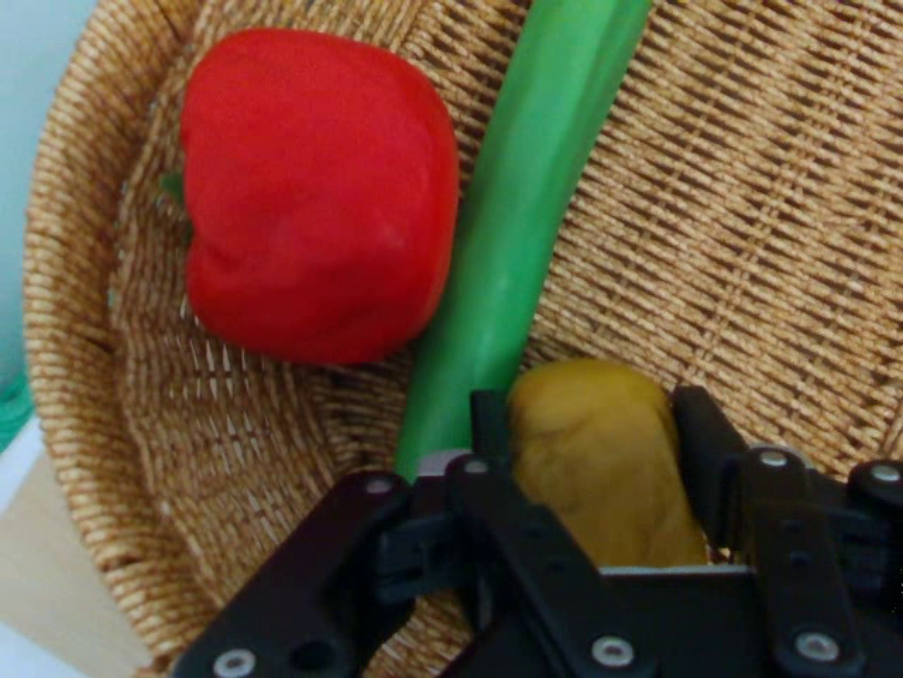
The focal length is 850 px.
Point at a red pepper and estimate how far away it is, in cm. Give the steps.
Position in the image: (318, 137)
Opposite edges: (319, 34), (319, 362)
Apparent size = 362 - 34 = 328 px
Physical size: about 7.5 cm
Distance = focal length * physical size / apparent size = 850 * 7.5 / 328 = 19.4 cm
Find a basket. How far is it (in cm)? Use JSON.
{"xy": [728, 254], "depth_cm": 24.6}
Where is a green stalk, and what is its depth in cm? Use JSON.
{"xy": [579, 43], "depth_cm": 22.8}
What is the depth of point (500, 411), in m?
0.185
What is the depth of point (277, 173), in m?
0.180
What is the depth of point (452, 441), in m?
0.219
